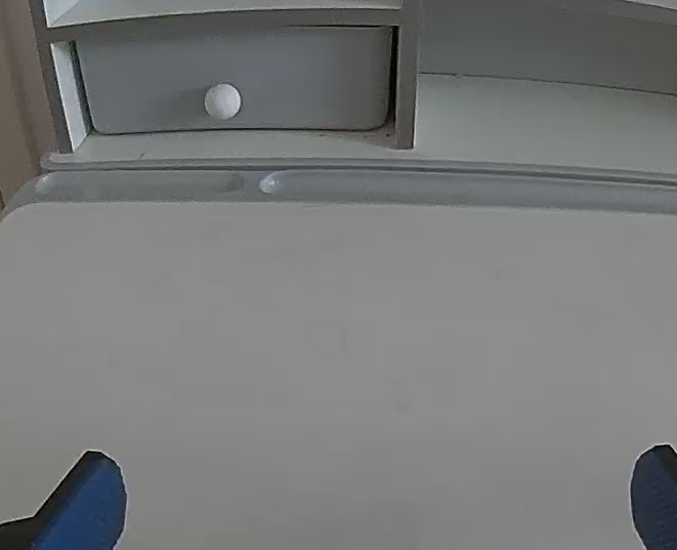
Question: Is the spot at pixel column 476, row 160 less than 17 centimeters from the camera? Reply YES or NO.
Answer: NO

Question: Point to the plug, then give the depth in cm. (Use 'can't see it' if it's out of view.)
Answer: can't see it

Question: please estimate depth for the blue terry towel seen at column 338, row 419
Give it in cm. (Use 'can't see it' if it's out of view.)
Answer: can't see it

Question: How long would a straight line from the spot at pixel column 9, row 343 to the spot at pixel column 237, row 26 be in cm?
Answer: 24.1

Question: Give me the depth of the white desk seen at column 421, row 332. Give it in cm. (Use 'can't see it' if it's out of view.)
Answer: 30.2

